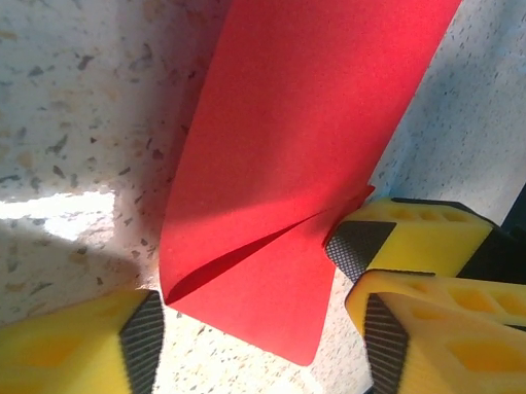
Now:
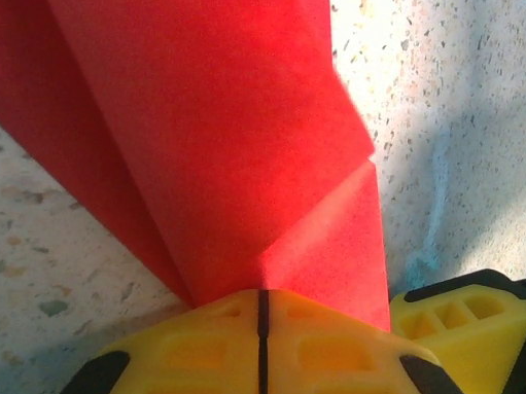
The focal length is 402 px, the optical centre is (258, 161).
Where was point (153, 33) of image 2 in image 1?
out of view
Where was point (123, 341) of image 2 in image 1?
on the gripper
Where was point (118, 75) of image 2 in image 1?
out of view
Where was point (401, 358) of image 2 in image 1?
on the gripper
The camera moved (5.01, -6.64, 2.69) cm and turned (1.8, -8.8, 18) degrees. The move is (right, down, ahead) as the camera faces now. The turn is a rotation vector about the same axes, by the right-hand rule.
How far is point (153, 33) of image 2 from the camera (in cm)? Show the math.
In image 1: out of view, so can't triangulate
Estimated depth ≈ 6.2 cm
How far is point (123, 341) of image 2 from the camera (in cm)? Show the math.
In image 1: it moves with the camera, so can't triangulate
Estimated depth ≈ 6.7 cm
